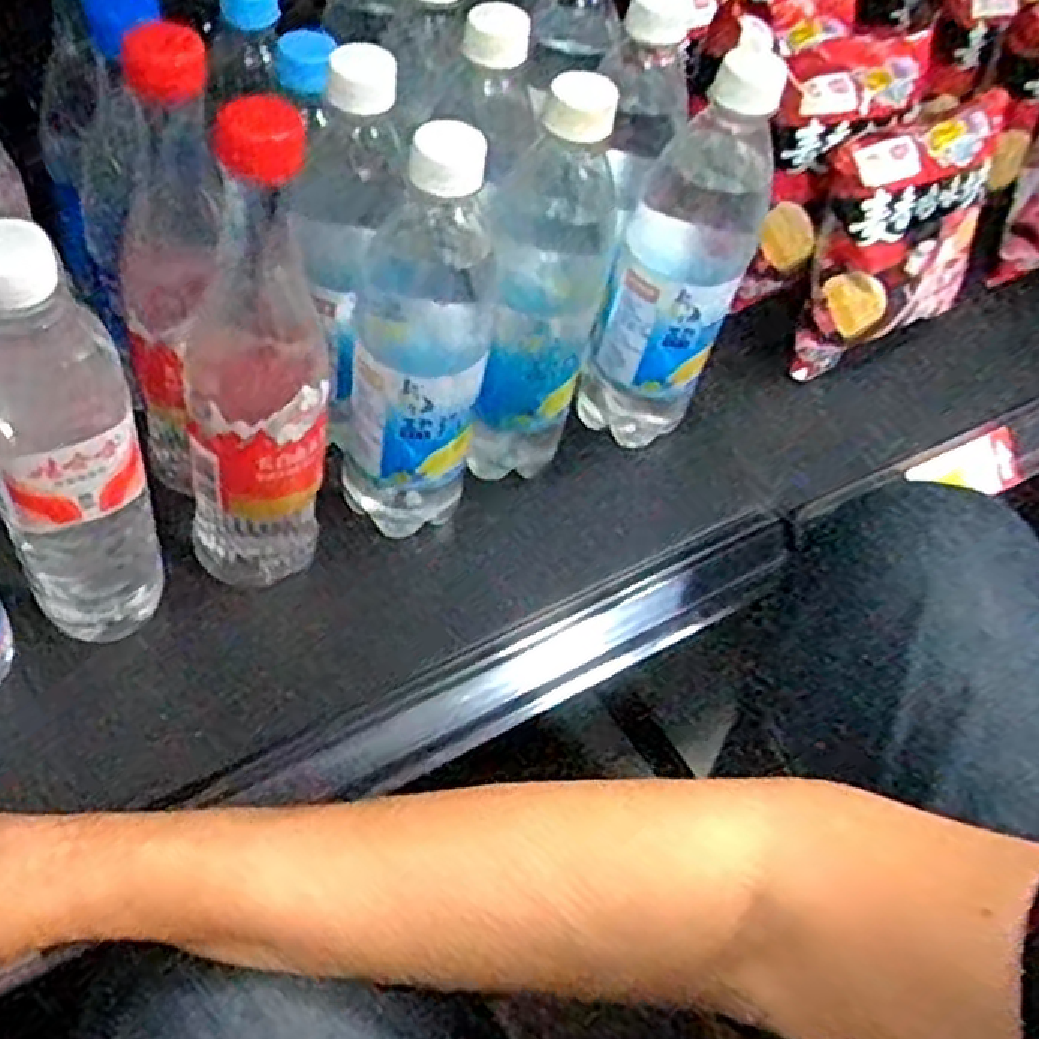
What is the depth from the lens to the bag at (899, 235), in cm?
63.8
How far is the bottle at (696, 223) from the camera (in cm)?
55.3
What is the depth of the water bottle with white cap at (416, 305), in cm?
49.9
